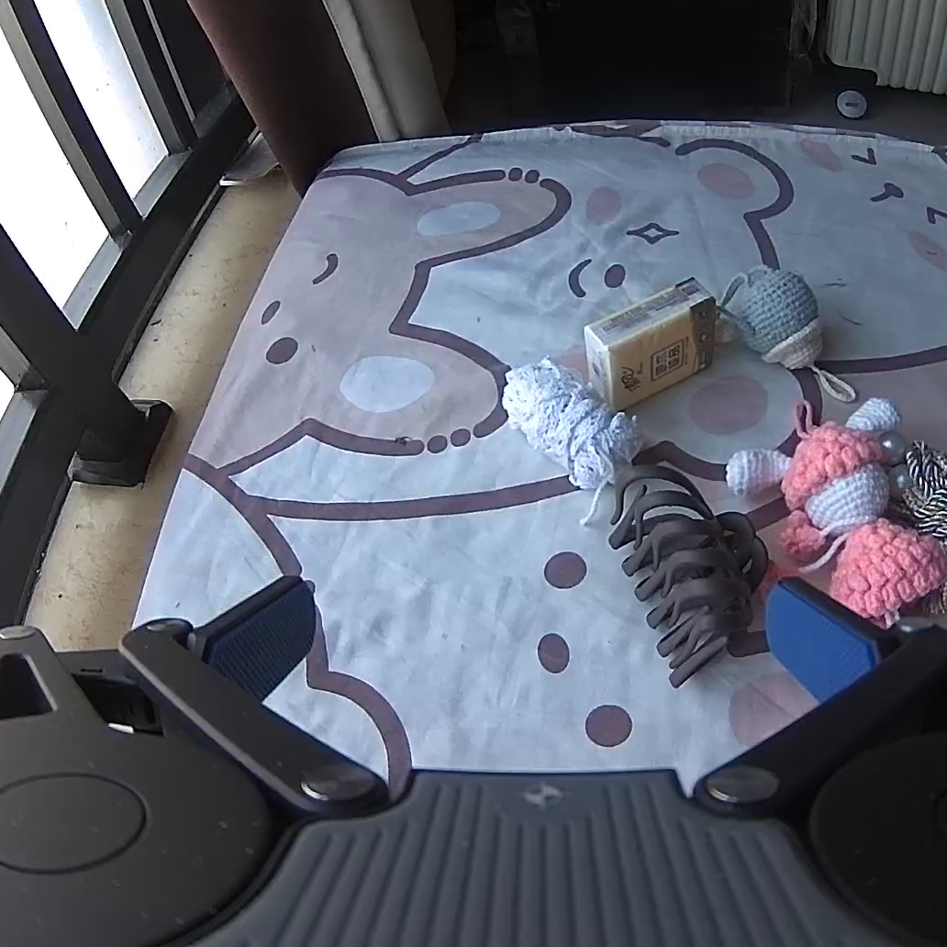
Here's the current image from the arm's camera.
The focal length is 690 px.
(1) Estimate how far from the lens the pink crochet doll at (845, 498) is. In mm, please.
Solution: About 307 mm
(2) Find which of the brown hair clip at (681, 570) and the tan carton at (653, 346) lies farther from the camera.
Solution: The tan carton
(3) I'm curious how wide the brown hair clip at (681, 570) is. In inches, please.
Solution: About 2.5 in
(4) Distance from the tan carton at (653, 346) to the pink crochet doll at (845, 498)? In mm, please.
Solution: About 132 mm
